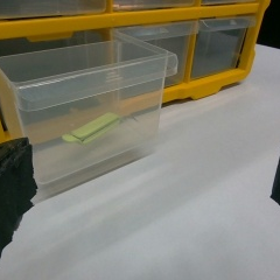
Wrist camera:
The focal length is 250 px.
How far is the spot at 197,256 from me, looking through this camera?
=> 169 mm
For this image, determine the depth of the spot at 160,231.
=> 183 mm
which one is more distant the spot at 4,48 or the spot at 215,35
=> the spot at 215,35
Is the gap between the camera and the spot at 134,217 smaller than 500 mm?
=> yes
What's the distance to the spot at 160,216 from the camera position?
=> 194 mm
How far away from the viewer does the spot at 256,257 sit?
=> 171 mm
